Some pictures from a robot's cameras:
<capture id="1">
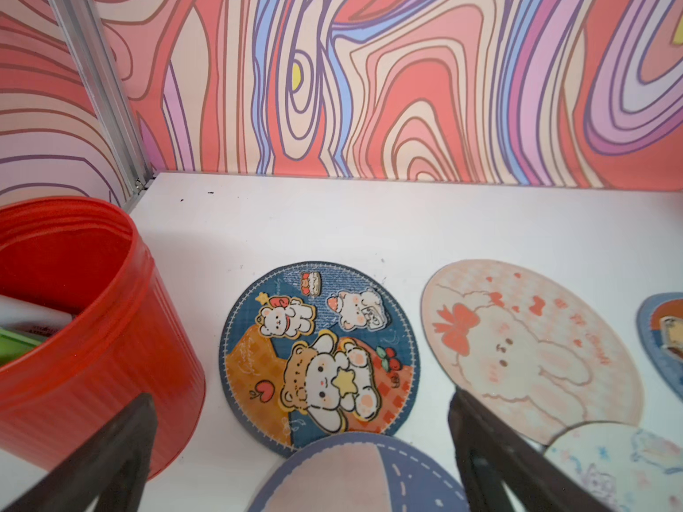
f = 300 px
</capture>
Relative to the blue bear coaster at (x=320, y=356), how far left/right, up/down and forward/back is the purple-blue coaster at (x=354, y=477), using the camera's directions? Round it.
right by 2 cm, then down by 6 cm, then back by 6 cm
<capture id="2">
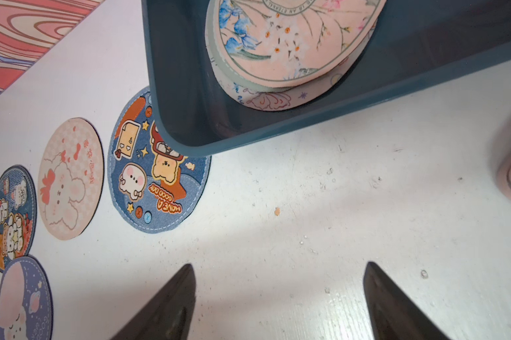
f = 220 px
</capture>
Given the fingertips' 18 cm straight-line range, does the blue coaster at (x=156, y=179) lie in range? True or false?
false
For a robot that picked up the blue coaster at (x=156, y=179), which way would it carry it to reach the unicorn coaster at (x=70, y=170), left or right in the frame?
left
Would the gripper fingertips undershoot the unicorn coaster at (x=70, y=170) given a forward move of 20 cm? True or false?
true
